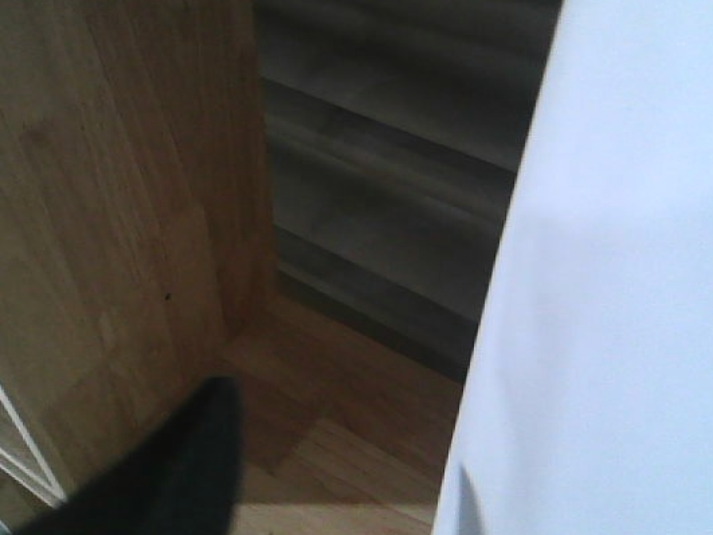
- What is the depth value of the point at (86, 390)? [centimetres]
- approx. 52.8 cm
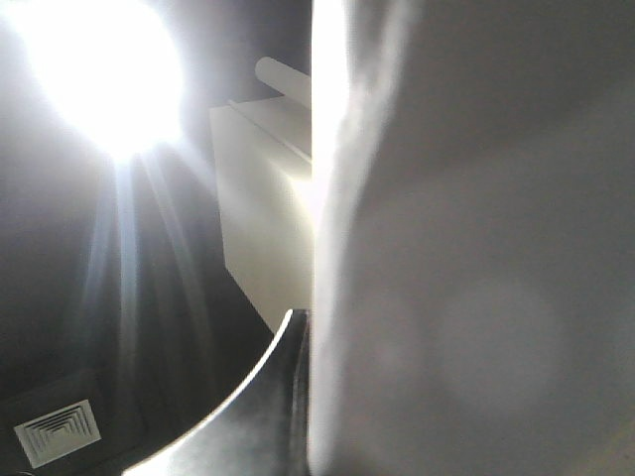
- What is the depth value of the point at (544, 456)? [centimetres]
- approx. 5.9 cm
